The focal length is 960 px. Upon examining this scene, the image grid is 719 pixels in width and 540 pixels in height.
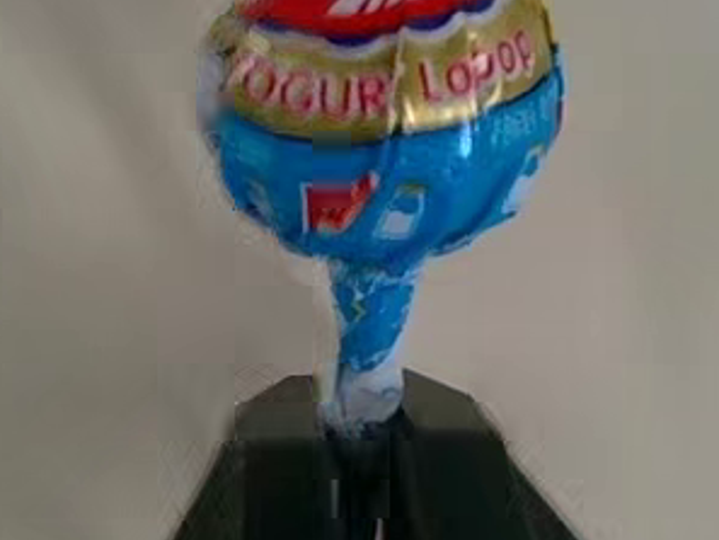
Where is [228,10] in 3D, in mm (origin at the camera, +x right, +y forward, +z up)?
(-11, 80, 21)

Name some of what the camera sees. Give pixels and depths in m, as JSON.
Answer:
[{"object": "blue lollipop", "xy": [381, 85], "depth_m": 0.073}]

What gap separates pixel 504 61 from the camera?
76 millimetres

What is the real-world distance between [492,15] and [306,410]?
0.036 metres

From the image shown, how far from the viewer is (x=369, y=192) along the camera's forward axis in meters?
0.074

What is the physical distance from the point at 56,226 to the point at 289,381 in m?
0.038

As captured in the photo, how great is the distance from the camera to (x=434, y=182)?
0.074 meters

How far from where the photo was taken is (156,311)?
0.109 metres

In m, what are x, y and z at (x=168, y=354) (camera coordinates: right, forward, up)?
(-0.022, 0.107, -0.010)

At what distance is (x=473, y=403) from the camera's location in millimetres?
85

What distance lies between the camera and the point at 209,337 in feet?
0.356

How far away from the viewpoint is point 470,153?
74mm

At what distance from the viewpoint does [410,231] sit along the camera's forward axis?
0.076 metres
